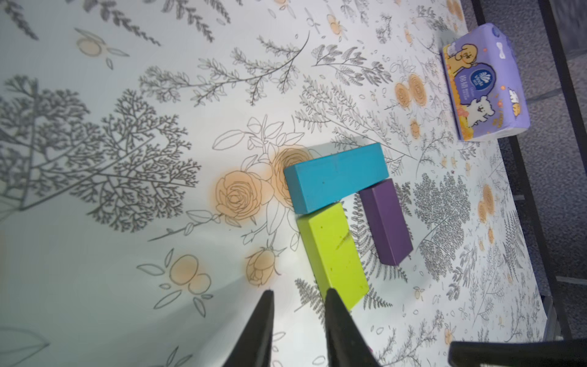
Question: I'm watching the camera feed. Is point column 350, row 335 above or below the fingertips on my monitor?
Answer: Below

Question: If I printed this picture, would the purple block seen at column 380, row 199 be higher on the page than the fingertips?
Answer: Yes

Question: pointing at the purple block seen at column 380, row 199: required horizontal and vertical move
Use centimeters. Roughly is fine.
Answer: Right by 7 cm and up by 0 cm

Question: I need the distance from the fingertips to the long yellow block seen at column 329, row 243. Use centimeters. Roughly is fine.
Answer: 4 cm

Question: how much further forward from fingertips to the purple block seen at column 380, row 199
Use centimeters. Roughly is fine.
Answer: 8 cm

